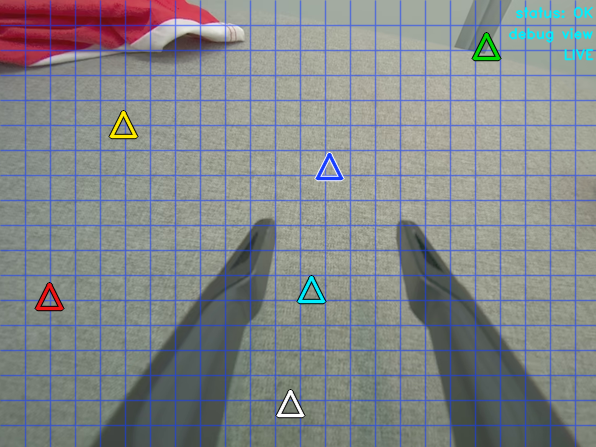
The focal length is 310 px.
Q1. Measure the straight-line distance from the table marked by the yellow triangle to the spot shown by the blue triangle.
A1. 12.8 cm

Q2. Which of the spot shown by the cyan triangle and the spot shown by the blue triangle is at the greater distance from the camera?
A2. the spot shown by the blue triangle

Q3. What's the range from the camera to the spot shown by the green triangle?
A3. 59.7 cm

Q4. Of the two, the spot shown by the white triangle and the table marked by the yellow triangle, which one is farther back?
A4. the table marked by the yellow triangle

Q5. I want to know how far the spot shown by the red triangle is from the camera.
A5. 13.1 cm

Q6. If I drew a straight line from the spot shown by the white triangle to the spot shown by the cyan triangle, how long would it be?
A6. 4.5 cm

